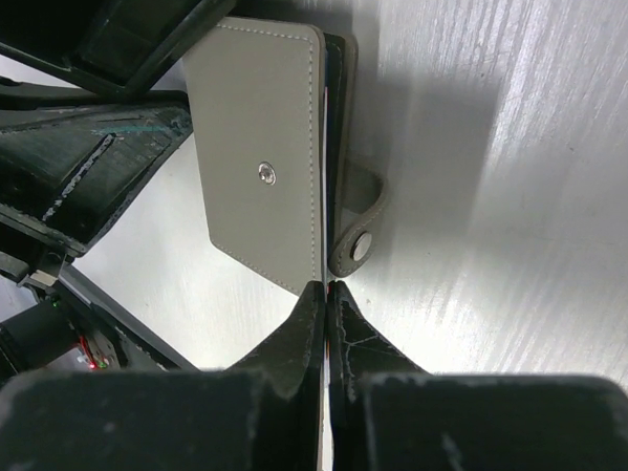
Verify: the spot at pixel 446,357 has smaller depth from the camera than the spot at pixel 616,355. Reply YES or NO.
NO
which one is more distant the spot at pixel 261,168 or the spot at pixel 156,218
the spot at pixel 156,218
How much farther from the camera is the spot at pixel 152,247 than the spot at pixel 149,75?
~0.142 m
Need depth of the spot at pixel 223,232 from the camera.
~0.203 m
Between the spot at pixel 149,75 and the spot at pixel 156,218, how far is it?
~0.134 m
